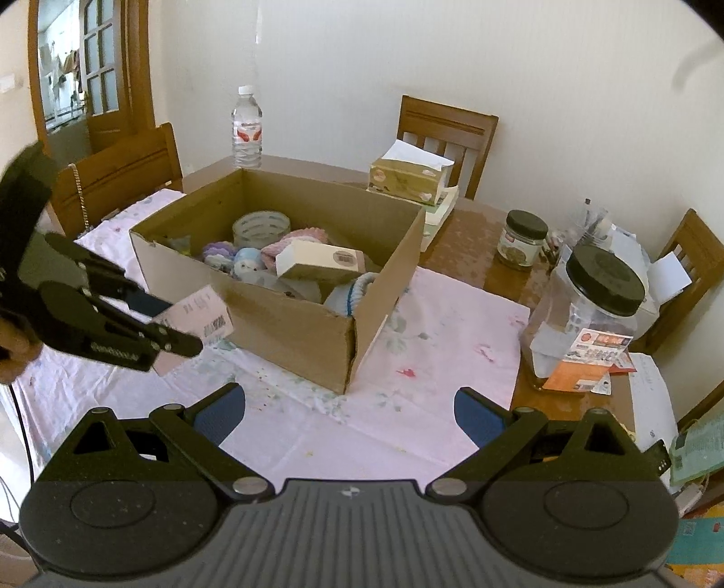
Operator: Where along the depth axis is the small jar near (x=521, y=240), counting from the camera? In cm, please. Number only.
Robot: 46.2
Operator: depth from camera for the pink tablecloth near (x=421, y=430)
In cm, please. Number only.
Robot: 28.9
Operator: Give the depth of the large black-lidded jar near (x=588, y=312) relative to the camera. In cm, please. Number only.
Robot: 25.2
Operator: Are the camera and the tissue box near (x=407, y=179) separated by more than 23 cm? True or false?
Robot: true
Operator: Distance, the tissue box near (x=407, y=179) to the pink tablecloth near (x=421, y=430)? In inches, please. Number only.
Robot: 17.5
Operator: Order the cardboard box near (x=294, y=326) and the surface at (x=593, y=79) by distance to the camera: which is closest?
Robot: cardboard box near (x=294, y=326)
